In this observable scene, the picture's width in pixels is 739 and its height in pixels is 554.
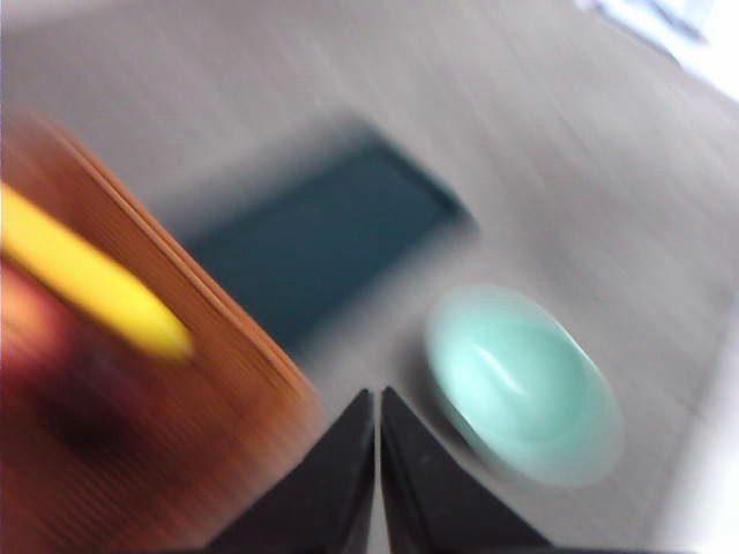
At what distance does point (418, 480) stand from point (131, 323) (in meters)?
0.329

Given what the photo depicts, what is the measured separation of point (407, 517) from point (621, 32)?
3.521ft

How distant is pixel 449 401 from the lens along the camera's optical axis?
0.416 meters

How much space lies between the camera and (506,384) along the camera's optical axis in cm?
43.6

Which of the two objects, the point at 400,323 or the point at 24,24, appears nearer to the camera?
the point at 400,323

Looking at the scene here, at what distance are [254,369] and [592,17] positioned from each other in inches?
36.91

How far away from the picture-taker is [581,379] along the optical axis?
402mm

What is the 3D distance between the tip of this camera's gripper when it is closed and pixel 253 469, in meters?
0.206

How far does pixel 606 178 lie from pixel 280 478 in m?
0.537

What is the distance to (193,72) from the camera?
0.636 meters

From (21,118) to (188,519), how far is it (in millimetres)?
468

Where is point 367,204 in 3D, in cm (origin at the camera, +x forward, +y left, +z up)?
(54.6, 1.1, 7.6)

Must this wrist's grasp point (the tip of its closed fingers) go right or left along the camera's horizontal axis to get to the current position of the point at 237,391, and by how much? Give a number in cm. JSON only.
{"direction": "left", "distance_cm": 9.9}

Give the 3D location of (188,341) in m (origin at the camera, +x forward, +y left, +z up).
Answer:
(0.385, 0.139, -0.046)

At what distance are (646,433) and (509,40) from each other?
651 mm

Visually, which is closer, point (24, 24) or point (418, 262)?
point (418, 262)

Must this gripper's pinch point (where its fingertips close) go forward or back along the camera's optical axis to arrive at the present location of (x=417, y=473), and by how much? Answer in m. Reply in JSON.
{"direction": "back", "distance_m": 0.039}

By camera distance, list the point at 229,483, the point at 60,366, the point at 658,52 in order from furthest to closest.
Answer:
the point at 658,52, the point at 60,366, the point at 229,483

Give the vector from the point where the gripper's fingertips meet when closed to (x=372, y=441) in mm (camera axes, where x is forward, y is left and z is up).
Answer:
(-18, 2, -3)

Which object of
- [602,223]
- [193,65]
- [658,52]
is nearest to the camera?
[602,223]

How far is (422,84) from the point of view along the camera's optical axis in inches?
28.26

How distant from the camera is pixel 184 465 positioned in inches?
13.58

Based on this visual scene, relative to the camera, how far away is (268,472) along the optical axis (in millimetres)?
303

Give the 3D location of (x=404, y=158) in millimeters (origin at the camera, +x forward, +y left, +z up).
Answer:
(609, -31, 139)

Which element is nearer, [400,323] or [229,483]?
[229,483]

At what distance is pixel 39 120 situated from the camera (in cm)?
54.0

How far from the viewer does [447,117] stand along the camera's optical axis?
681 millimetres
